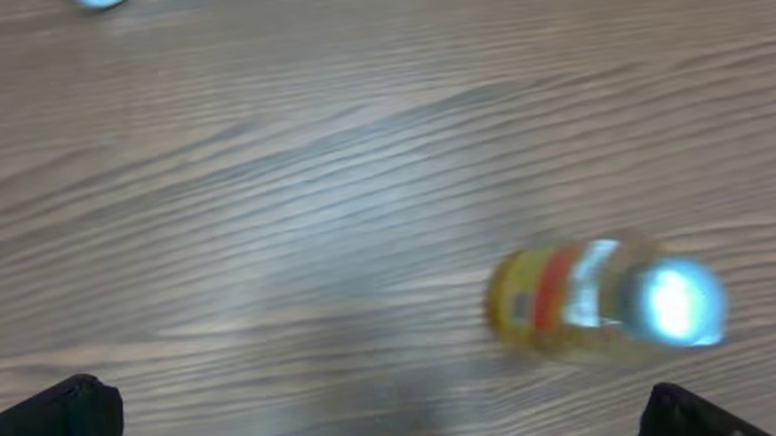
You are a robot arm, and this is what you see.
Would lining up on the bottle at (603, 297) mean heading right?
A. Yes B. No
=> A.
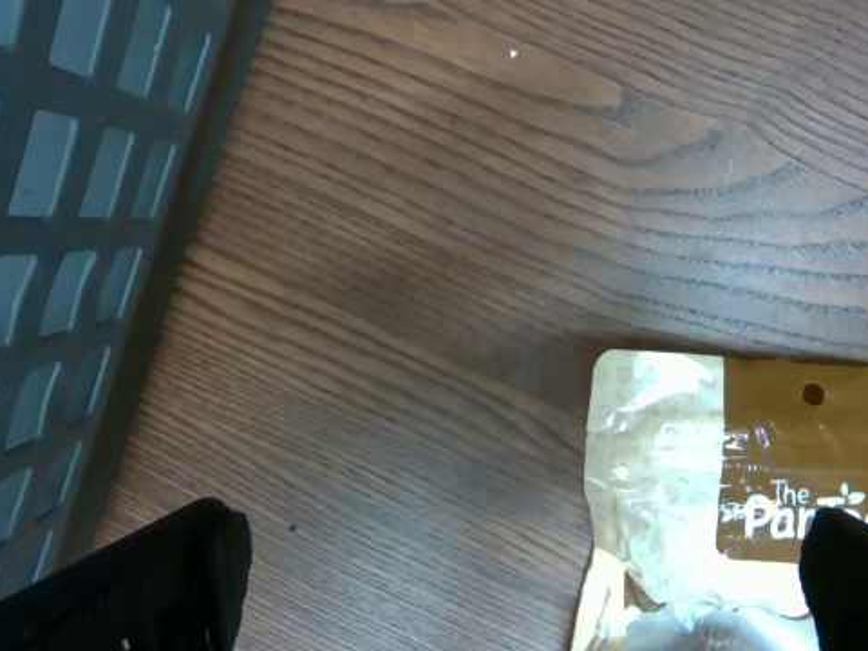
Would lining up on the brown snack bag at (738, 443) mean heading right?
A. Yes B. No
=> A.
